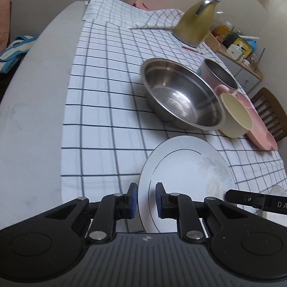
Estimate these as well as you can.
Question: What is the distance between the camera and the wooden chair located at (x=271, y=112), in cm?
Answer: around 93.5 centimeters

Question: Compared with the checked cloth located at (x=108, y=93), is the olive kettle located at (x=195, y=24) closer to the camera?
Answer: no

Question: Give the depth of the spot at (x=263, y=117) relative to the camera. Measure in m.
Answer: around 1.008 meters

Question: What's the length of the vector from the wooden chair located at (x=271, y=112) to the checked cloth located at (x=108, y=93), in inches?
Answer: around 47.8 inches

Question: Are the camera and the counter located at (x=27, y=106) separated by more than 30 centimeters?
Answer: no

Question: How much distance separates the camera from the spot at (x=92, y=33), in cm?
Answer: around 38.1 centimeters

